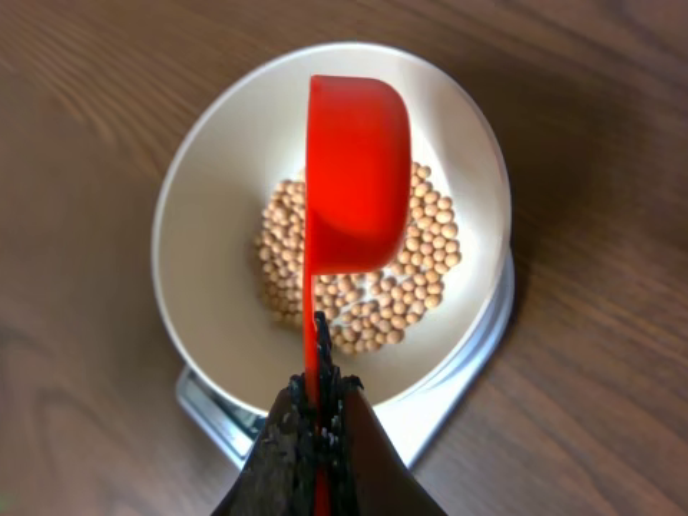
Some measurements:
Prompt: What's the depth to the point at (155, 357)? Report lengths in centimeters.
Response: Roughly 34.6 centimeters.

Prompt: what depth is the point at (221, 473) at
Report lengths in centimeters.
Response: About 30.9 centimeters from the camera.

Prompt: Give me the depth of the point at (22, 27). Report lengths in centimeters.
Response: 50.4 centimeters, roughly.

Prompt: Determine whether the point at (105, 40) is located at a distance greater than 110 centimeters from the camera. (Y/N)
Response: N

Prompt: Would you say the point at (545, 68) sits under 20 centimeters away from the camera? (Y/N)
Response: N

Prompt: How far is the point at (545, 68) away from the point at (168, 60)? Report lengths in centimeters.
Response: I get 30.6 centimeters.

